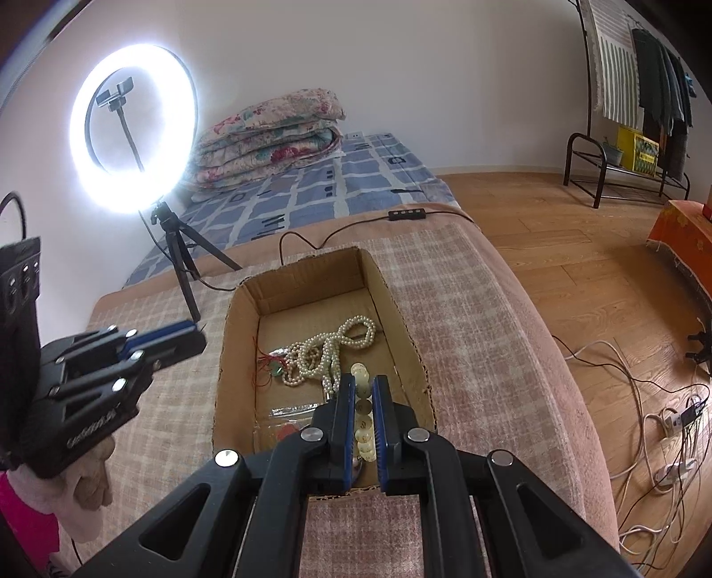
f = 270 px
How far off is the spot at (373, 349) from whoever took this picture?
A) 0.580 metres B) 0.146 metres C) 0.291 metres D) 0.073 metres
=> C
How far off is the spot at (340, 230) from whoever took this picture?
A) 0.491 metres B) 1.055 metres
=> A
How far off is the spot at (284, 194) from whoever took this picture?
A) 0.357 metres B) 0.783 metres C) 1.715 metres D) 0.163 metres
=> B
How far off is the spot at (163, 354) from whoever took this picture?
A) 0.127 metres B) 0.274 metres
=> A
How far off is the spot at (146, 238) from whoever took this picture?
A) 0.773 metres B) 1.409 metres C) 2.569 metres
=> A
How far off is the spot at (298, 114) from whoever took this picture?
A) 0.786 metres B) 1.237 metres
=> A
